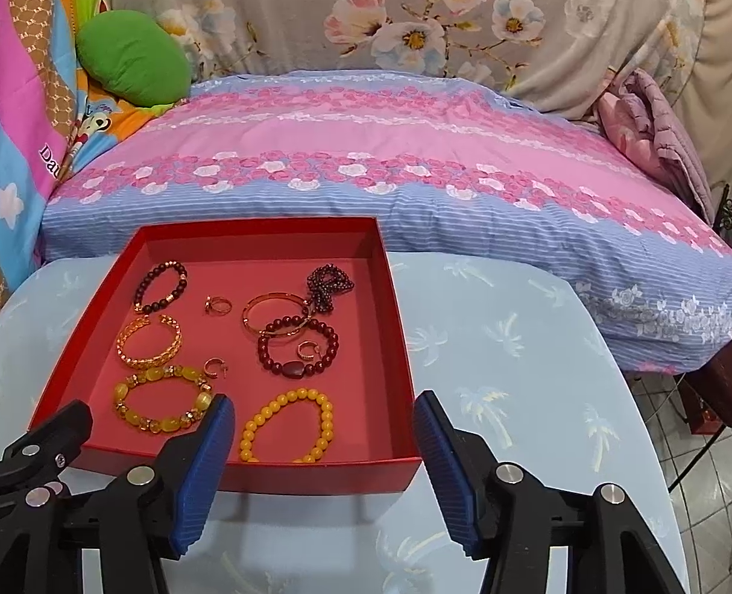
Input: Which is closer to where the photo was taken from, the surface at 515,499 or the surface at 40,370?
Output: surface at 515,499
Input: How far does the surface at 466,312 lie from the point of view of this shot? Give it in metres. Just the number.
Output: 0.329
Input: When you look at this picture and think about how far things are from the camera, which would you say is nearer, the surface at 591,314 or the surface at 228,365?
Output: surface at 228,365
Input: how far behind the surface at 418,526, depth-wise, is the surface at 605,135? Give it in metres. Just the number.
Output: 0.741
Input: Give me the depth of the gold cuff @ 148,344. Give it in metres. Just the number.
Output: 0.274
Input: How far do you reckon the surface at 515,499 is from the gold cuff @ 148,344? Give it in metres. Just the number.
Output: 0.299
